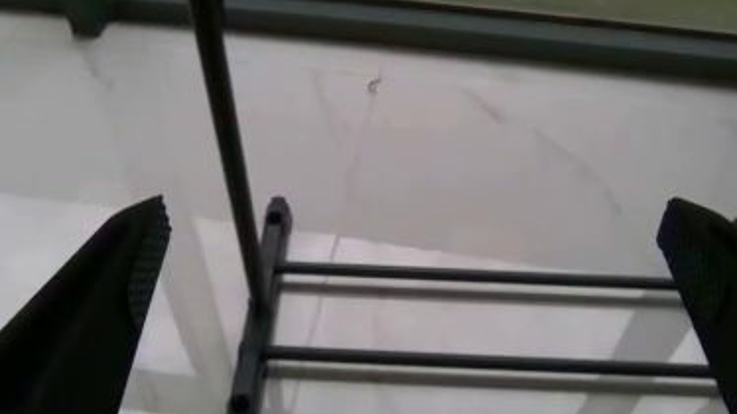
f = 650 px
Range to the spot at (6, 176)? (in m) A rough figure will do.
1.07m.
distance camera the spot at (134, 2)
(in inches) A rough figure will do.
54in.
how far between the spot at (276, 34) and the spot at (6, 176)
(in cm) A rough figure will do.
61cm.
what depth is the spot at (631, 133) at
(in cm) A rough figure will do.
119cm.
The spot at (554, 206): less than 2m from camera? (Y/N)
Y.
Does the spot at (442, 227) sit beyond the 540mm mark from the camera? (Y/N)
Y.
